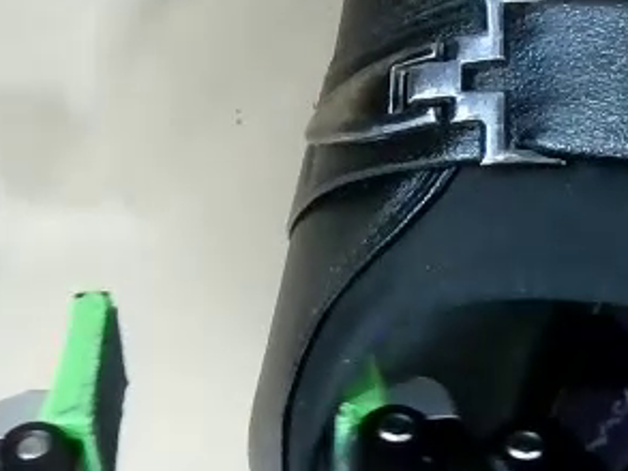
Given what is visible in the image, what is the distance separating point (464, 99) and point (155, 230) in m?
0.113

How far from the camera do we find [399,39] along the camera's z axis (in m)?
0.114

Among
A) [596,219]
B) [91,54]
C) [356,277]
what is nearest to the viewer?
[596,219]

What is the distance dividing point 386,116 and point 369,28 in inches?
0.73

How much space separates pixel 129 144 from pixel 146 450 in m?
0.109

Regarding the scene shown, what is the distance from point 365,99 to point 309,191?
2.1cm

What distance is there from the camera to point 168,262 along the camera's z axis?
203mm

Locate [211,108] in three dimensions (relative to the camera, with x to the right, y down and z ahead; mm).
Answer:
(-24, -30, 180)

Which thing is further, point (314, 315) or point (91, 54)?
point (91, 54)

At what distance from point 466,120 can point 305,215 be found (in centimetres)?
3.7

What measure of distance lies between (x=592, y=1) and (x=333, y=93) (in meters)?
0.046

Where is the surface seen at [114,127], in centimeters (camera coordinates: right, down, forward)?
(-4.8, -2.6, 18.3)

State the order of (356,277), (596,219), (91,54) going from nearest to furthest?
1. (596,219)
2. (356,277)
3. (91,54)

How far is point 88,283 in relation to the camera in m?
0.207

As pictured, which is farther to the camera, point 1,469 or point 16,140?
point 16,140

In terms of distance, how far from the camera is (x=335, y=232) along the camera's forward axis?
120 millimetres

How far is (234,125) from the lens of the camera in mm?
182

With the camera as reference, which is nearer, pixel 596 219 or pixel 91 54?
pixel 596 219

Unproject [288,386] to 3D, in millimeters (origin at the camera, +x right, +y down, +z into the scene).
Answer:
(-4, 25, 129)

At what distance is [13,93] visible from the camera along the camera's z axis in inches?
6.99

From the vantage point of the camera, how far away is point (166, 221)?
19.6cm

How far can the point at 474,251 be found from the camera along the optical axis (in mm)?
101

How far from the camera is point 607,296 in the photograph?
9.0cm
